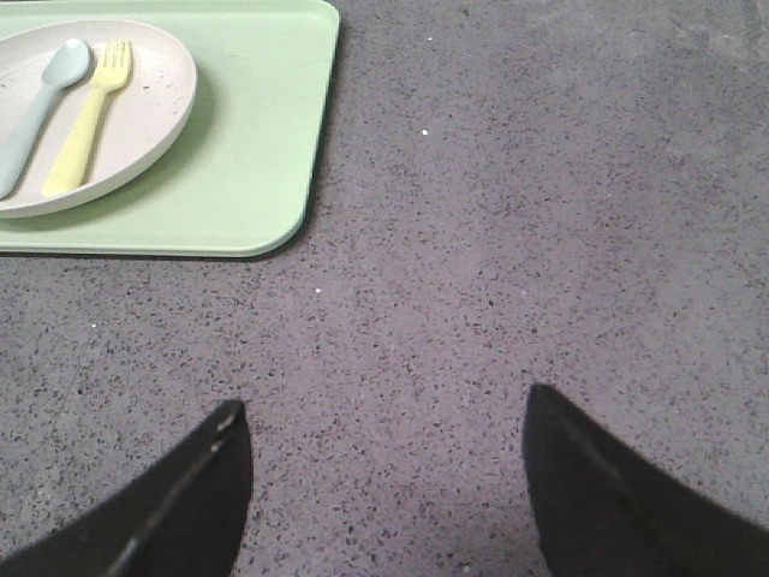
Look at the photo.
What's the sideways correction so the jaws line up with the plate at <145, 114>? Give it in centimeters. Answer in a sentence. Lining my fingers up with the plate at <145, 114> takes a sideways move of 17.2 centimeters to the left.
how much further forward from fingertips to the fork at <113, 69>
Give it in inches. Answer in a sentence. The remaining forward travel before the fingers are even with the fork at <113, 69> is 14.8 inches.
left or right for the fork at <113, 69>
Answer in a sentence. In this image, the fork at <113, 69> sits on the gripper's left.
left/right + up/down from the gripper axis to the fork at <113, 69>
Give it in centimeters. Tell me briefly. Shift 20.7 centimeters to the left and 5.8 centimeters up.
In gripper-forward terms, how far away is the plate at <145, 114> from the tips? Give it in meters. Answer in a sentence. Projected onto the approach axis, the distance from the fingertips to the plate at <145, 114> comes to 0.337 meters.
